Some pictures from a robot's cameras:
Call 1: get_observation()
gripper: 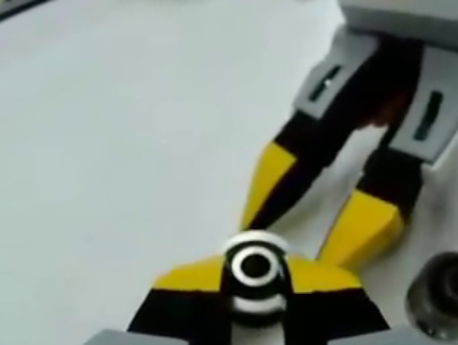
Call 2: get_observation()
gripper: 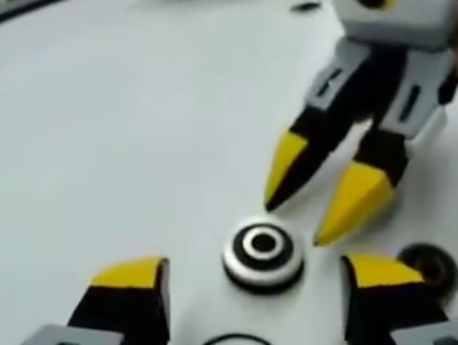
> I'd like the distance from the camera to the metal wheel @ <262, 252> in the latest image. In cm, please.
The image puts the metal wheel @ <262, 252> in the latest image at a depth of 15.3 centimetres.
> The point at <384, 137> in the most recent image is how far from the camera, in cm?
The point at <384, 137> in the most recent image lies at roughly 14.8 centimetres from the camera.
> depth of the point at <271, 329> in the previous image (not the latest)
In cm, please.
Looking through the camera, the point at <271, 329> in the previous image (not the latest) is about 12.7 centimetres away.
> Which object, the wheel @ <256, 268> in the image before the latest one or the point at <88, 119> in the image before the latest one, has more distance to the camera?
Looking at the wheel @ <256, 268> in the image before the latest one and the point at <88, 119> in the image before the latest one, the one further back is the point at <88, 119> in the image before the latest one.
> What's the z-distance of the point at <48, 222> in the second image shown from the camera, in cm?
From where the picture was taken, the point at <48, 222> in the second image shown is about 18.7 centimetres away.
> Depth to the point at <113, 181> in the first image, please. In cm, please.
The estimated depth of the point at <113, 181> in the first image from the camera is 20.1 centimetres.
